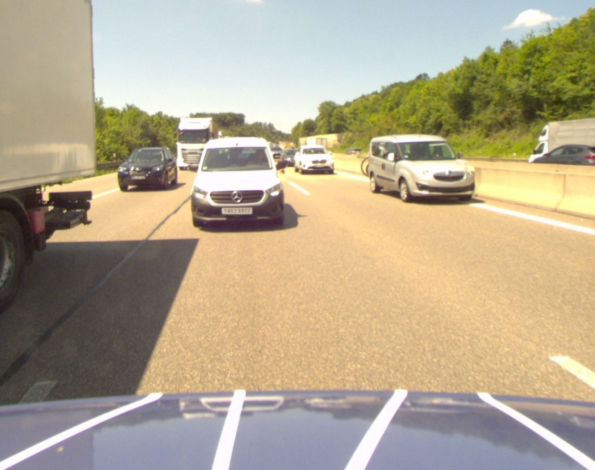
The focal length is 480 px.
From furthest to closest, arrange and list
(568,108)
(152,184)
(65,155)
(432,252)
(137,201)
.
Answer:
(568,108) > (152,184) > (137,201) > (432,252) > (65,155)

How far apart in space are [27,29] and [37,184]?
1728mm

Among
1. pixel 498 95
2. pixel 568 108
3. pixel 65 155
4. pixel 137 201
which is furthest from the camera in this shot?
pixel 498 95

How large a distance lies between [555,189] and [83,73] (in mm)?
9866

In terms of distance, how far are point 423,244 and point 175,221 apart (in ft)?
17.8

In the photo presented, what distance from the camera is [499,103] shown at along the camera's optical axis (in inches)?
2781

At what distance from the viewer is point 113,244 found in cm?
833

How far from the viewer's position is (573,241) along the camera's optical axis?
28.0 ft

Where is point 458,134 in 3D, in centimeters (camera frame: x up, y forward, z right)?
(1660, 7892, 2538)

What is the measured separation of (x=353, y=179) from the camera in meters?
23.4

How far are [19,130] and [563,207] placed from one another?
411 inches

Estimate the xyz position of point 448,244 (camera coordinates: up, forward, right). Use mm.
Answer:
(-97, 8331, 2403)

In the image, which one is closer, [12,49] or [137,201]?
[12,49]

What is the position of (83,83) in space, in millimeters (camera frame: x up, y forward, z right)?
(2225, 6475, -3196)

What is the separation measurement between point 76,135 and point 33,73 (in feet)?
4.94

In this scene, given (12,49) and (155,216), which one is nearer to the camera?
(12,49)

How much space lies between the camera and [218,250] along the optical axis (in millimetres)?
7830

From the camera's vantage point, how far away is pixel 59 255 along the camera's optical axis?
7.52 meters

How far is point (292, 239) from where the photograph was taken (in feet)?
28.9

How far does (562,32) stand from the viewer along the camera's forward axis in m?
62.0

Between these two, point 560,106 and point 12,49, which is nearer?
point 12,49

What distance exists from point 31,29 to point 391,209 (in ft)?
32.0

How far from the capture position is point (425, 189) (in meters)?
12.3
